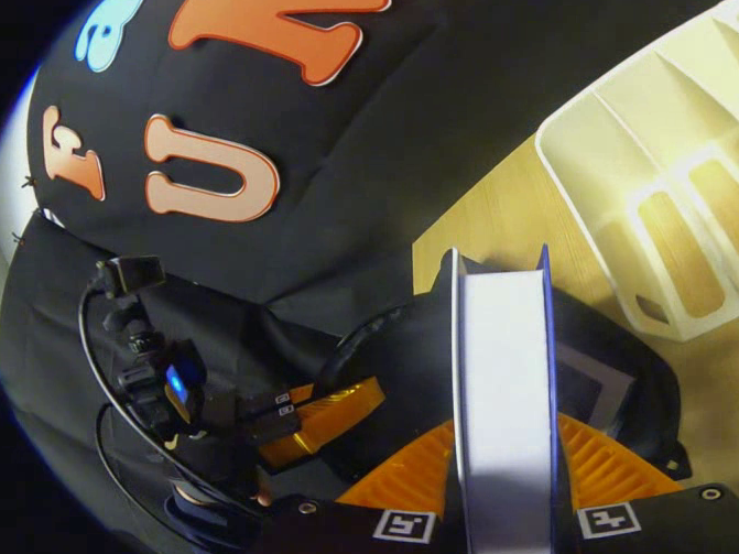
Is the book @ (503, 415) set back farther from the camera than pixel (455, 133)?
no
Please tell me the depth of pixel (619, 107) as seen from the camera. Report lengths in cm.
about 24.0 centimeters
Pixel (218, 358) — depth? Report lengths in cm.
about 82.3 centimeters
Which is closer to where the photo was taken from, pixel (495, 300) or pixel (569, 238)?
pixel (495, 300)
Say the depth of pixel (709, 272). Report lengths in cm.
about 23.7 centimeters
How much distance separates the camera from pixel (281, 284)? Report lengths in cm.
about 96.4 centimeters
